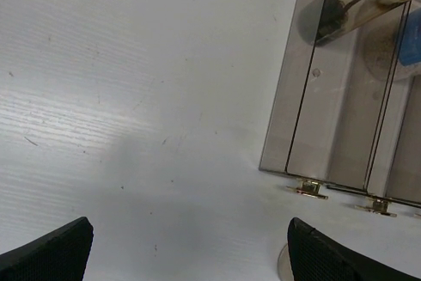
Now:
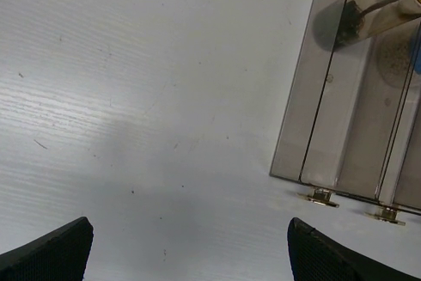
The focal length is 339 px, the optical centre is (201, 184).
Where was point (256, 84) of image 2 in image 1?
[243, 80]
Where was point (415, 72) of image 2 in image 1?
[400, 64]
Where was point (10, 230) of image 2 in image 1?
[2, 226]
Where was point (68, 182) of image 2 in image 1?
[58, 178]
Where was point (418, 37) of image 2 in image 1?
[402, 29]
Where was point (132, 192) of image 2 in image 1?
[122, 187]
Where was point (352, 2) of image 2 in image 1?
out of view
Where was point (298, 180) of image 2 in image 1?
[285, 172]
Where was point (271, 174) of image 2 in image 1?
[260, 168]
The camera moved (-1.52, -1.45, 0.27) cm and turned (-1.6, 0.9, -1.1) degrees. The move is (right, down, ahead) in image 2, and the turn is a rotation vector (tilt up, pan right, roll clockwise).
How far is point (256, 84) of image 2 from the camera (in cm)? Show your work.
Match in image 1: (243, 80)
Lens distortion: small
Without the rotation = (243, 80) rotated by (1.6, -0.9, 1.1) degrees = (240, 71)
Parallax in x = 240 - 256 = -16 px
Pixels from centre = 240 - 201 = 39 px
Depth = (focal length × move right - pixels from centre × move ahead) / parallax = (339 × (-1.52) - 39 × 0.27) / (-16) = (-515.28 - 10.53) / (-16) = -525.81 / (-16) = 32.9 cm
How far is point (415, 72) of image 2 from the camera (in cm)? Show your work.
Match in image 1: (400, 64)
Lens distortion: small
Without the rotation = (400, 64) rotated by (1.6, -0.9, 1.1) degrees = (397, 58)
Parallax in x = 397 - 415 = -18 px
Pixels from centre = 397 - 201 = 196 px
Depth = (focal length × move right - pixels from centre × move ahead) / parallax = (339 × (-1.52) - 196 × 0.27) / (-18) = (-515.28 - 52.92) / (-18) = -568.2 / (-18) = 31.6 cm
